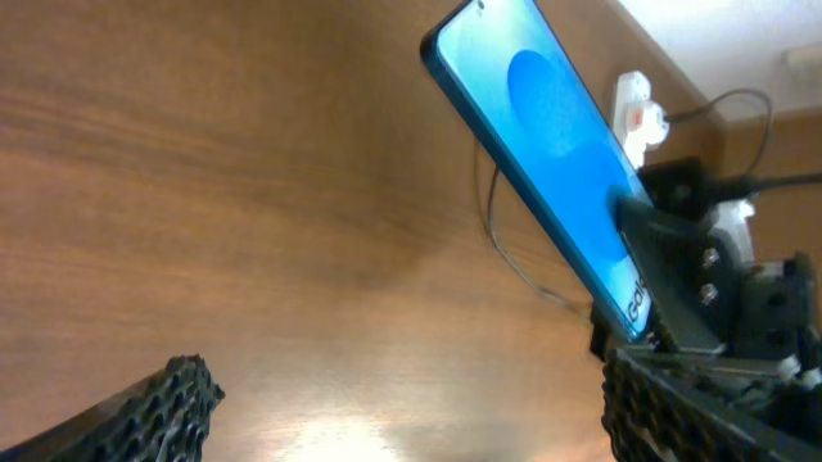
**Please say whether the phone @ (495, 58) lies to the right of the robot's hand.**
yes

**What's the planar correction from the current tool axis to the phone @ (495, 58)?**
Shift 3.1 cm right and 6.2 cm up.

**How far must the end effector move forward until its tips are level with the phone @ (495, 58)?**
9.5 cm ahead.

